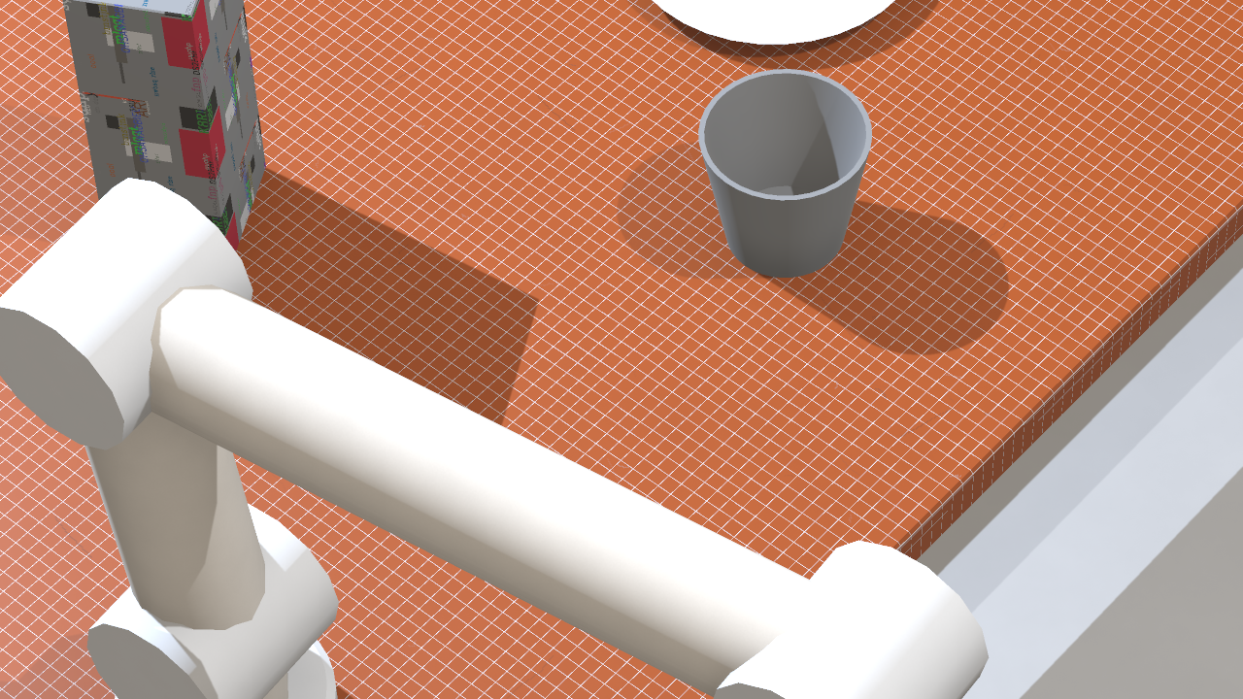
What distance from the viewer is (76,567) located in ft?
7.49

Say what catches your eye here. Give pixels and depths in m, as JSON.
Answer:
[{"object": "cup", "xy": [785, 167], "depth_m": 2.412}]

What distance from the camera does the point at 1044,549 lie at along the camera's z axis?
3194 mm

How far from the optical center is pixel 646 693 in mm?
2228

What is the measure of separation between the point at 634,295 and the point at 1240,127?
34.1 centimetres

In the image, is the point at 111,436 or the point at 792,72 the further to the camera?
the point at 792,72

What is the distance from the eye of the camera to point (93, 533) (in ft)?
7.54

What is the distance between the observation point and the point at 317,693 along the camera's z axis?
2191mm

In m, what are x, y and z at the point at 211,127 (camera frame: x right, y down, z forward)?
(-0.208, -0.112, 2.316)

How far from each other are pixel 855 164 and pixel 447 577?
1.014 ft

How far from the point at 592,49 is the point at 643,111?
2.09 inches

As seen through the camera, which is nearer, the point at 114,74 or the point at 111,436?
the point at 111,436

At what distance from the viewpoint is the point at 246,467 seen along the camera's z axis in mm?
2320

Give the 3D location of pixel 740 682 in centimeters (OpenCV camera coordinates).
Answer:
(4.9, 13.6, 187.8)

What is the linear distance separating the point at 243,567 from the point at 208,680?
55mm

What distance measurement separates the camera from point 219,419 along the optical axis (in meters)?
1.95

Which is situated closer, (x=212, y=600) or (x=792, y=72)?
(x=212, y=600)

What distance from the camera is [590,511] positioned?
1.92 m
